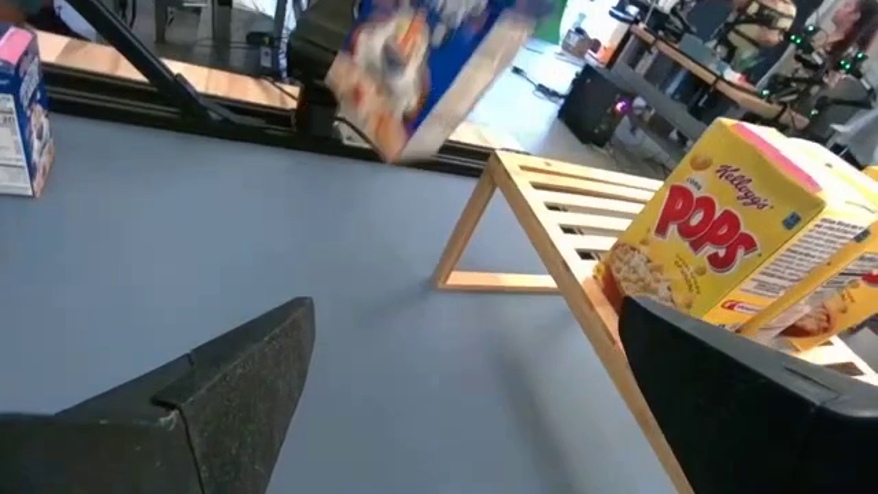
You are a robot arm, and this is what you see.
- how much up/down does the arm need to go, in the gripper's frame, to face the blue box at (25, 136) straight on
Report lengths in centimetres. Answer in JSON. Count up as positive.
- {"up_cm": 1.3}
- Is it a move to the right to line the TCP up with the blue box at (25, 136)? Answer in JSON.
- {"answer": false}
- Can you tell me the distance from the gripper's fingers to the yellow box at (751, 214) (centimetres)? Answer in JSON.
- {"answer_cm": 17.2}
- Along the approach axis only, how far from the fingertips to the blue box at (25, 136) (centimetres)? Answer in JSON.
- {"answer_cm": 25.5}
